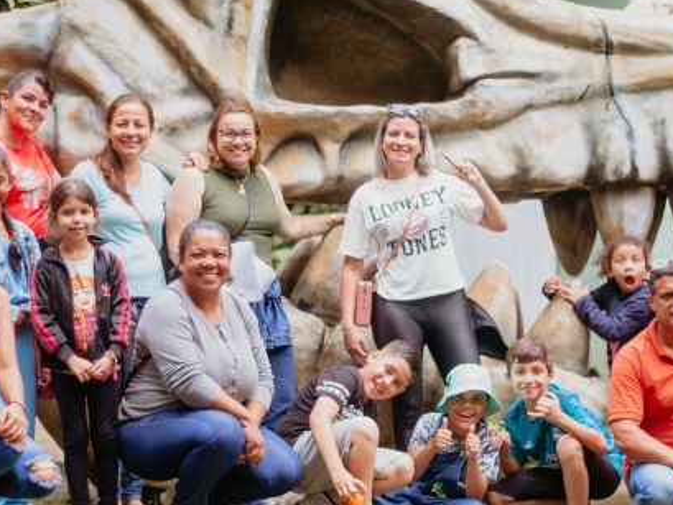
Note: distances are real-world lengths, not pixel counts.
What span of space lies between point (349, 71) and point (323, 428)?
8.44 ft

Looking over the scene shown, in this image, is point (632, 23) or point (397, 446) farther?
point (632, 23)

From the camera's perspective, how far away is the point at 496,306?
27.8 feet

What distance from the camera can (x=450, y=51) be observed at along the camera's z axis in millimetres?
8081

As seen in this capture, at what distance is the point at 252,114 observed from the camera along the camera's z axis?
22.8 ft

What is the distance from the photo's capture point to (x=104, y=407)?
6.40m

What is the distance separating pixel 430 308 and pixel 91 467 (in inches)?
60.0

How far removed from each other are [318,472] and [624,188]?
2.36 m

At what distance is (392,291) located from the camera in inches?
280

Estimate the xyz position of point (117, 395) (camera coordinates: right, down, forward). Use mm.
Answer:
(-801, 525, 6435)

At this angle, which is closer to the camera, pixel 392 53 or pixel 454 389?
pixel 454 389

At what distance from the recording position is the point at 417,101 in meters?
8.67

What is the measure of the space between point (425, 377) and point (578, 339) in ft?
2.75

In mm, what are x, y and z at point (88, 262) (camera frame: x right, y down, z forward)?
(-914, 36, 6468)

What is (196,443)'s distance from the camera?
6.20m

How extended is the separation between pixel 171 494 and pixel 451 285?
1.42m

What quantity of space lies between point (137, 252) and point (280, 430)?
0.89 meters

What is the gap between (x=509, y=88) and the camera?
26.3 ft

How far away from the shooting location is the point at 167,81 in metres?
7.75

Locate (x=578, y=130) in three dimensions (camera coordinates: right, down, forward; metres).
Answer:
(1.13, -0.57, 8.11)

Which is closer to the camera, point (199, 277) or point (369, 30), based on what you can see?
point (199, 277)
